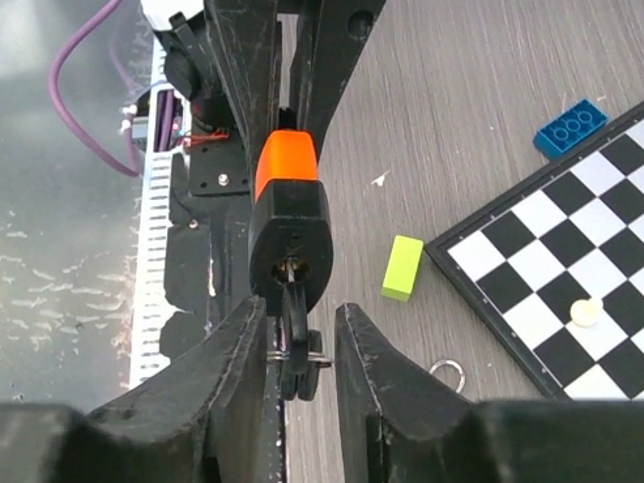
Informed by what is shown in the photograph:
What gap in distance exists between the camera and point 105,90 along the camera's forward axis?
23.88 inches

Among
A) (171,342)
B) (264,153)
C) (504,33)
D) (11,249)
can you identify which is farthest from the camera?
(504,33)

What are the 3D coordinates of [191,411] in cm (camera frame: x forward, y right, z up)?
(7.2, -1.7, -2.2)

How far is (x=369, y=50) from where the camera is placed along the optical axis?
0.615 metres

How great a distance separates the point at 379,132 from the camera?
572 millimetres

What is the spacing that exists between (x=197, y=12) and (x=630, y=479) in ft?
1.543

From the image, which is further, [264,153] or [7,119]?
[7,119]

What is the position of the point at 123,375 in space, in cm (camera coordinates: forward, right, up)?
(48.0, -17.1, -11.5)

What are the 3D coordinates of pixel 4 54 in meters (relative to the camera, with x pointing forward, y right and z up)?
(0.633, -0.363, 0.214)

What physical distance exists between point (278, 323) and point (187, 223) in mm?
388

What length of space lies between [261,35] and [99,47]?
55.0 centimetres

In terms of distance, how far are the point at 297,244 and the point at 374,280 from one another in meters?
0.359

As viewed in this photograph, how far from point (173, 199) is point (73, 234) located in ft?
0.328

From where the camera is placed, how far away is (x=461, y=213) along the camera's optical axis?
1.743 feet

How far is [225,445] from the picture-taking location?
0.237 ft

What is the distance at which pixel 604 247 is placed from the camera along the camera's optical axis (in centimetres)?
48.9

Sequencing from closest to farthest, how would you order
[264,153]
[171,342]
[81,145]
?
1. [264,153]
2. [171,342]
3. [81,145]

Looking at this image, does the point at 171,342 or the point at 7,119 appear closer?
the point at 171,342

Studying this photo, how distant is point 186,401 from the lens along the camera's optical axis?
7.7 cm

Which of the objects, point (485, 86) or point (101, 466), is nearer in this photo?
point (101, 466)

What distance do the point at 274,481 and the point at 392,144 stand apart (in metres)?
0.329

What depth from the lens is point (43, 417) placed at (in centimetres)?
3.3

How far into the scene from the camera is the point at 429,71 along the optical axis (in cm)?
60.1
